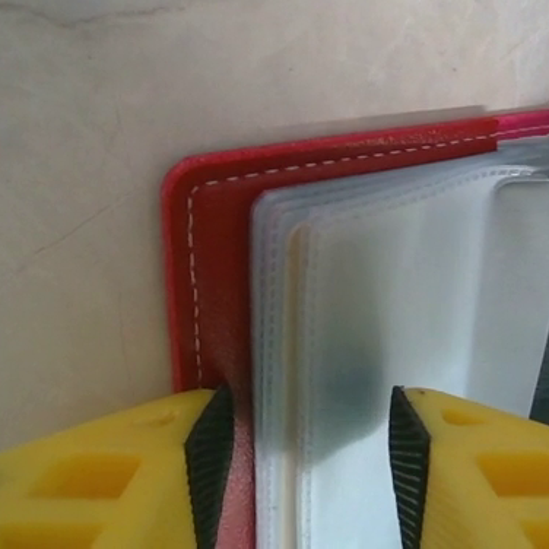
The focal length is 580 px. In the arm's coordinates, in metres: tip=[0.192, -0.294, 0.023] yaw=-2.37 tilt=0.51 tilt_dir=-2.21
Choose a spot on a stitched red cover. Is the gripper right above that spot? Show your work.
Stitched red cover: pixel (212, 190)
Going straight down, the gripper lands at: (307, 417)
Error right in the picture ~ -0.011 m
Error up in the picture ~ 0.040 m
Picture right, in the arm's axes = (cos(yaw), sin(yaw)) = (cos(-2.37), sin(-2.37)) = (-0.717, -0.697)
Picture up, in the arm's axes = (-sin(yaw), cos(yaw)) = (0.697, -0.717)
Move = error right * picture right + error up * picture up = -0.011 * (-0.717, -0.697) + 0.040 * (0.697, -0.717) = (0.036, -0.021) m
Target = tip + move = (0.192, -0.294) + (0.036, -0.021) = (0.228, -0.315) m
Length of the move = sqrt(0.036**2 + (-0.021)**2) = 0.042 m
Lined up (within 0.02 m)? 0.042 >= 0.02, so no
